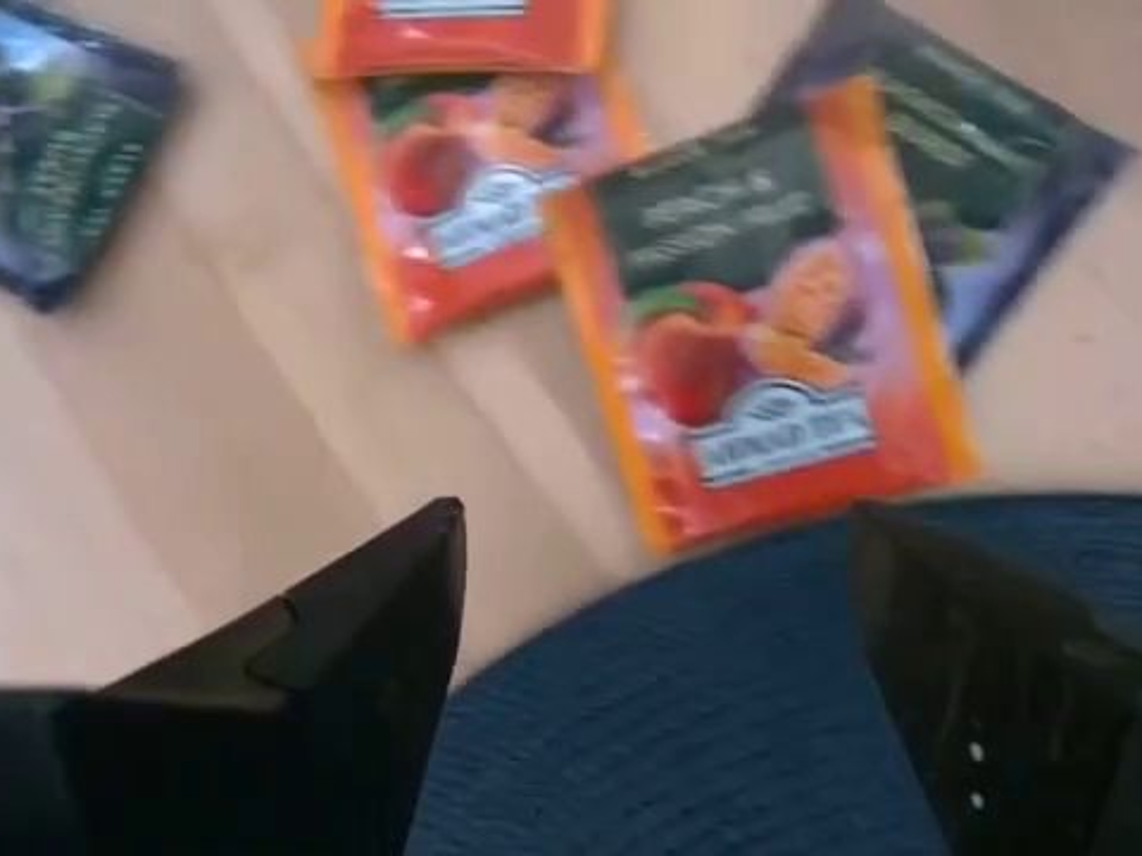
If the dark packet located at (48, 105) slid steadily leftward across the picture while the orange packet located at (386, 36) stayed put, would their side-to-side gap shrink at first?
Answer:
No.
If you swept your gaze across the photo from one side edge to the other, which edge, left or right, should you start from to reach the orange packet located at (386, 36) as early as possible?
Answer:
Left.
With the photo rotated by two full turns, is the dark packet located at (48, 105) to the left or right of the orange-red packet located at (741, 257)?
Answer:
Left.
